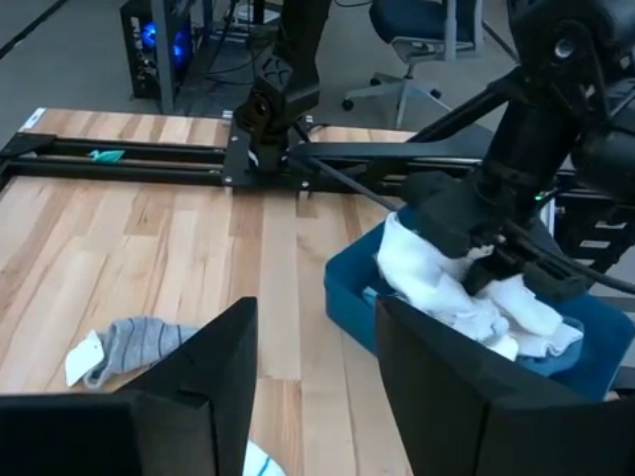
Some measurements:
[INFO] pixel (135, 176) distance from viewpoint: 597 millimetres
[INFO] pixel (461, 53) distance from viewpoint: 2173 millimetres
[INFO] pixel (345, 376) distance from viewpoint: 426 millimetres
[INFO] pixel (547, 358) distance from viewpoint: 413 millimetres
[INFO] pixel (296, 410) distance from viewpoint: 394 millimetres
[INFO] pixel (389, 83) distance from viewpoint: 2570 millimetres
